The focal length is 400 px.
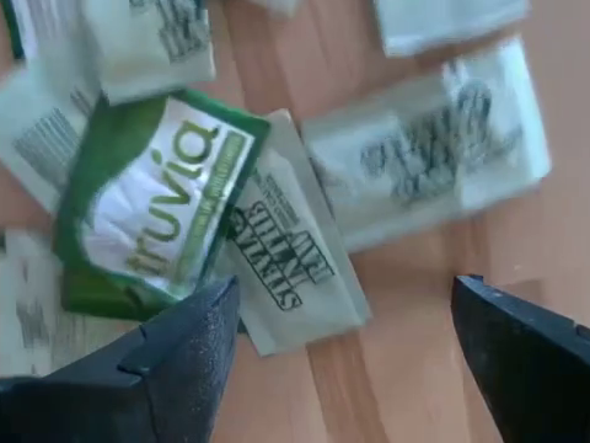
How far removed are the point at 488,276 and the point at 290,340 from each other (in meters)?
0.059

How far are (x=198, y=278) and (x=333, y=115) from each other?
0.181 feet

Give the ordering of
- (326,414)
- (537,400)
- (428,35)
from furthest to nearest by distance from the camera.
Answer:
(326,414) → (428,35) → (537,400)

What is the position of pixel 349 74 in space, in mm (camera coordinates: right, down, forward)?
(14, -36, 98)

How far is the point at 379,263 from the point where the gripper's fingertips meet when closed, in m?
0.011

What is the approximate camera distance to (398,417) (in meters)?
0.120

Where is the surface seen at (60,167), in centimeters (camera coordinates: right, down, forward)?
(-5.8, -1.3, 10.1)

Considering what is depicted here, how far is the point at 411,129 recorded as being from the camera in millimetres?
97

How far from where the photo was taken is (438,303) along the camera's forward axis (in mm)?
111

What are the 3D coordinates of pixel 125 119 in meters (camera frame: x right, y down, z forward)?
(-0.040, -0.024, 0.096)

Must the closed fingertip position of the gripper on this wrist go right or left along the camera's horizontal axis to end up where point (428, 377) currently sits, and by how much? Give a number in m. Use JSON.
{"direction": "right", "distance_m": 0.025}

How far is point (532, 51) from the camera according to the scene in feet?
0.311

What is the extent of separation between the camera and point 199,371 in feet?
0.259

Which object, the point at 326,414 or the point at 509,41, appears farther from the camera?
the point at 326,414

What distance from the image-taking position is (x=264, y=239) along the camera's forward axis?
10.6 centimetres

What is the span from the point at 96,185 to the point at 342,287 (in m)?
0.068

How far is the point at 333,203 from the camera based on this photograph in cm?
10.3

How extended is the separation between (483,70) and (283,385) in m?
0.101

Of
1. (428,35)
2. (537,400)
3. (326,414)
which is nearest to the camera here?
(537,400)

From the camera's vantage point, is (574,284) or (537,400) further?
(574,284)

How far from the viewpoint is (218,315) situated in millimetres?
89

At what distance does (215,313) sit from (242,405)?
4.9cm

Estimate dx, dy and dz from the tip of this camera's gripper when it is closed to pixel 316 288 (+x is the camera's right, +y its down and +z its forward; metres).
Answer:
(-0.009, 0.000, 0.001)

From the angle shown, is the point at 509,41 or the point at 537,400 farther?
the point at 509,41

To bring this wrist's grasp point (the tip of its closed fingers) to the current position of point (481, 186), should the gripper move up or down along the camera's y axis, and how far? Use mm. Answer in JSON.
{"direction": "up", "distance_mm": 28}

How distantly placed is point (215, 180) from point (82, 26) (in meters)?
0.046

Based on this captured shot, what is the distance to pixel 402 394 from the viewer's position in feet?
0.387
